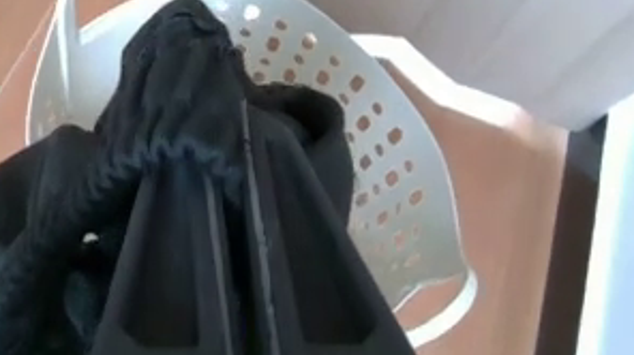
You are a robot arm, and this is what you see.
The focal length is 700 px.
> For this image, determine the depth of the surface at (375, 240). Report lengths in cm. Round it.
I'd say 80 centimeters.
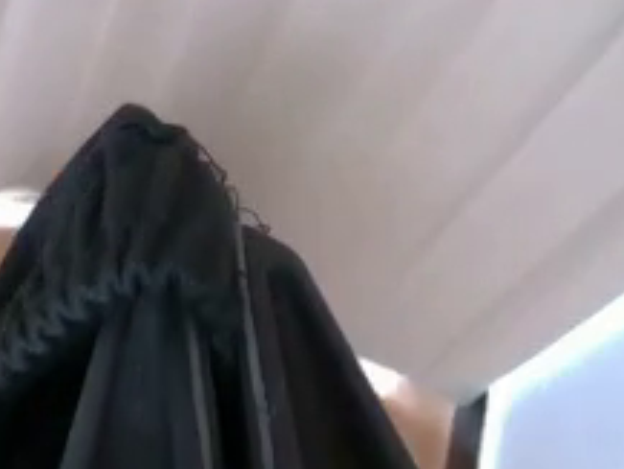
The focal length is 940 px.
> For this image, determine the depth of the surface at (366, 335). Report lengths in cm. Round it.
I'd say 132 centimeters.
